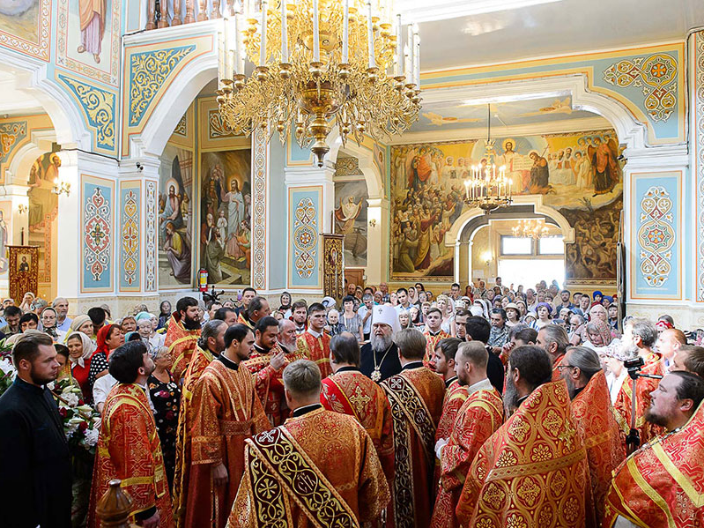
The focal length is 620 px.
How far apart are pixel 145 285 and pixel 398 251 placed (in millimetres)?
8749

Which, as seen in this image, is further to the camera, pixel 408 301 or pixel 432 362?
pixel 408 301

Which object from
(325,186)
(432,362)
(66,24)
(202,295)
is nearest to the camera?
(432,362)

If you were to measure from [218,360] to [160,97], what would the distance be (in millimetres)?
8483

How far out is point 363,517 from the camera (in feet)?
9.67

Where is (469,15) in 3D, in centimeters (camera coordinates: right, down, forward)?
(178, -377, 939)

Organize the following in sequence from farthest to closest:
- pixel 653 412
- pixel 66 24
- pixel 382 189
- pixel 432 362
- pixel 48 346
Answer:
pixel 382 189 → pixel 66 24 → pixel 432 362 → pixel 48 346 → pixel 653 412

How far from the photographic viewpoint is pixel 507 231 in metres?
26.6

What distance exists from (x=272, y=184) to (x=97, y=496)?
380 inches

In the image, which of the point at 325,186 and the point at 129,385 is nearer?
the point at 129,385

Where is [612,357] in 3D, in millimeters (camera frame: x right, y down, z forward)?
(2086, 747, 4925)

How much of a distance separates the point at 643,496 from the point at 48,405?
2988 mm

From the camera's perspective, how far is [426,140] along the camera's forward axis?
1814 centimetres

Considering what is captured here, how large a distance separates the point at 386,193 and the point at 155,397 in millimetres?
14636

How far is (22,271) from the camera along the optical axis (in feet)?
45.8

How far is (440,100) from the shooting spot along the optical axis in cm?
1181

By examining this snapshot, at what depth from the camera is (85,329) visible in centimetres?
631

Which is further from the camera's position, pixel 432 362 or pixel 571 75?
pixel 571 75

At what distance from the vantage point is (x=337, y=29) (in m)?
7.13

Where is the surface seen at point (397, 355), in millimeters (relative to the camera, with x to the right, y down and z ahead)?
(430, 857, 5808)

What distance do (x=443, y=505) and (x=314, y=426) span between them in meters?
1.16

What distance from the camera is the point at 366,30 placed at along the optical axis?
22.6ft

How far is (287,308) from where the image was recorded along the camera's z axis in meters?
10.3
